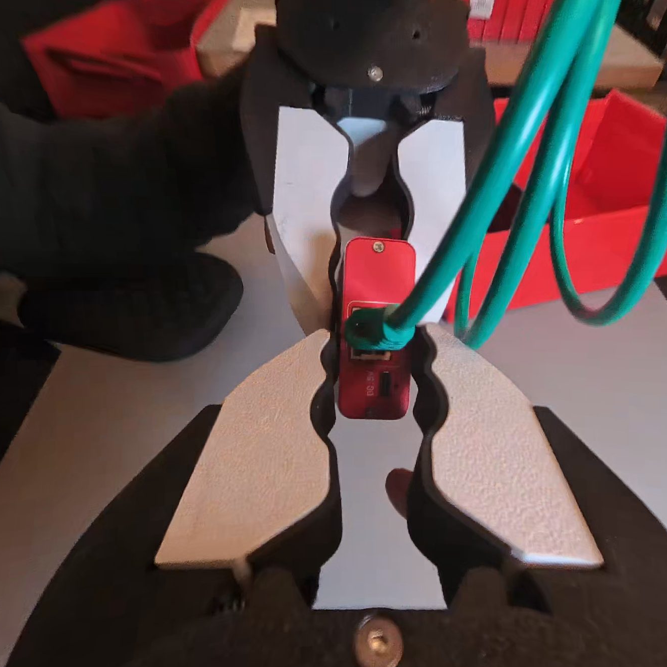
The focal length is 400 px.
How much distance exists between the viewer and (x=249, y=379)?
105mm

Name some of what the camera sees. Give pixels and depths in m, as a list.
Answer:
- red bin (628, 212): 0.294 m

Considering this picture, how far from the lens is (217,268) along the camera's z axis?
0.40 m

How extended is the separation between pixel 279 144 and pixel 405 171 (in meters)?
0.05

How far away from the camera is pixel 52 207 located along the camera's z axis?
0.32m

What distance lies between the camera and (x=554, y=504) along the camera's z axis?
0.213 ft

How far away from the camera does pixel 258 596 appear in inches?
2.23

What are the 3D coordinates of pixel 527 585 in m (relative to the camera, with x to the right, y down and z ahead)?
(0.030, 0.039, 0.056)

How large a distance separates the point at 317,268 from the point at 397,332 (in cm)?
5.1

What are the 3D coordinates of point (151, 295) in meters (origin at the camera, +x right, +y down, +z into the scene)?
(-0.156, -0.032, 0.380)

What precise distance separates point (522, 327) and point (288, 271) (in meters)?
0.28

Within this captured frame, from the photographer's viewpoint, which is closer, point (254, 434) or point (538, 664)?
point (538, 664)

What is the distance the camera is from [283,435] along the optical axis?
0.283 ft

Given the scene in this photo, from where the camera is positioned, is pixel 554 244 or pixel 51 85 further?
pixel 51 85

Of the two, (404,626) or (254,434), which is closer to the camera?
(404,626)

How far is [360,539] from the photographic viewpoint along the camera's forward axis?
250 millimetres

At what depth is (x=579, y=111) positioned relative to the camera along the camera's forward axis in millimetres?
74

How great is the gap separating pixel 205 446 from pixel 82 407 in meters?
0.29
